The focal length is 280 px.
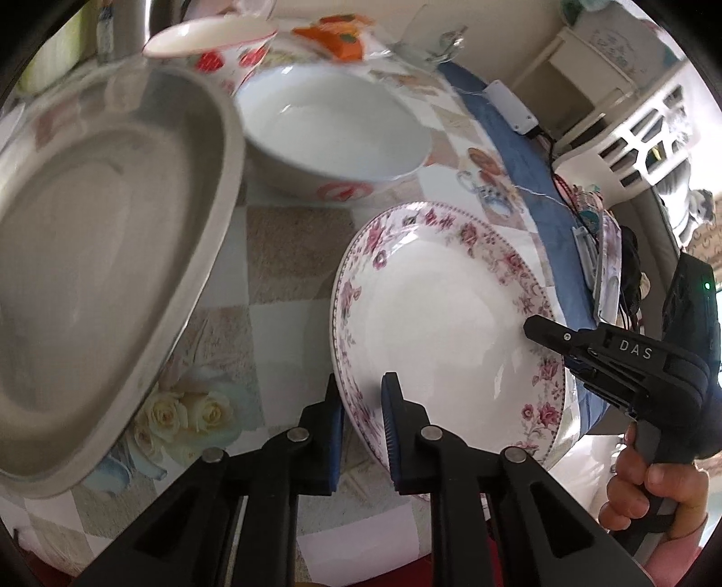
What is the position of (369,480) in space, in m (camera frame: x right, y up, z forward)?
(0.005, -0.089, 0.126)

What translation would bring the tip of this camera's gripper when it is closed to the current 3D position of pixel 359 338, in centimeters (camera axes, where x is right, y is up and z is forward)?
(0.0, 2.1, 0.6)

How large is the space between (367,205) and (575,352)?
17.5cm

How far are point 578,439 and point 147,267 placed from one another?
0.39 metres

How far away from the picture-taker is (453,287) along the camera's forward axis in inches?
6.82

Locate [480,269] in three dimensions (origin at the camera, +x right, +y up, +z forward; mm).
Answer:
(86, 29, 183)

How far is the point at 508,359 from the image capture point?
0.18 m

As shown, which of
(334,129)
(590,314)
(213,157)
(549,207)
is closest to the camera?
(213,157)

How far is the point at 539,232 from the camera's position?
0.864 ft

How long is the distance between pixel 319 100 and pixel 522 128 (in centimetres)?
41.7

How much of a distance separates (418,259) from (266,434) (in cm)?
13.0

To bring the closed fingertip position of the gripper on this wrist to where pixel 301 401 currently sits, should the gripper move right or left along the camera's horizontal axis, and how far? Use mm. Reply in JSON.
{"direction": "left", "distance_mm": 28}

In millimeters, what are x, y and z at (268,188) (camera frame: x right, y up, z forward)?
(-58, 77, 158)

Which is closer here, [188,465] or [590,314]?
[188,465]

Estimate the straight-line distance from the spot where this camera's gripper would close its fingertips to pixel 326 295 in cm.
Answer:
5.1

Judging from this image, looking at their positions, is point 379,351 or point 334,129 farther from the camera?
point 334,129

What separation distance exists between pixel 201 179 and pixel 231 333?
76mm

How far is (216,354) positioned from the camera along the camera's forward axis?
12.1 cm

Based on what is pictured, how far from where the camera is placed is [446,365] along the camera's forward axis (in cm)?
15.9

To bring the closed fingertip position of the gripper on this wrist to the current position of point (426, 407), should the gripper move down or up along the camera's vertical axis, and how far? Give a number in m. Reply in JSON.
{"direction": "down", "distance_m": 0.020}

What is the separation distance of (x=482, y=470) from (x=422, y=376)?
87 millimetres

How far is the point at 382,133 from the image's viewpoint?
16.2 cm

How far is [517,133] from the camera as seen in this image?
361 mm

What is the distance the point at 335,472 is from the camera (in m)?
0.07

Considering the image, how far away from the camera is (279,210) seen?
0.16m

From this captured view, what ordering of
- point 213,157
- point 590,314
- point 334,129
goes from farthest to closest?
point 590,314, point 334,129, point 213,157

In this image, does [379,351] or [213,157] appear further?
[379,351]
